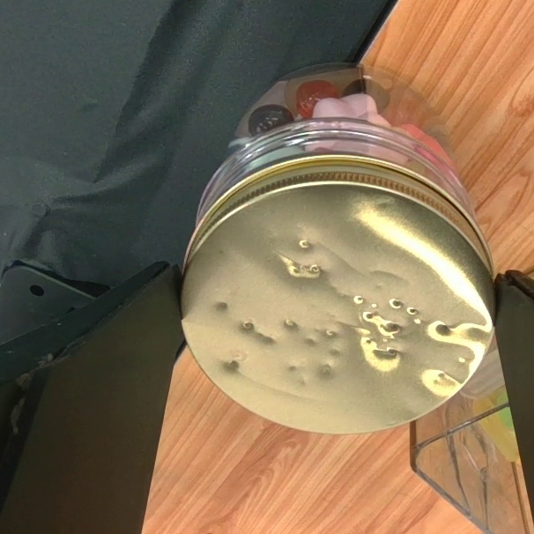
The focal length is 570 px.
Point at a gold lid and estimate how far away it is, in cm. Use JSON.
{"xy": [336, 310], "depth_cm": 14.3}
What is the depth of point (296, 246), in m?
0.136
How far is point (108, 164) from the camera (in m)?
0.219
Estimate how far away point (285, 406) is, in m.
0.155
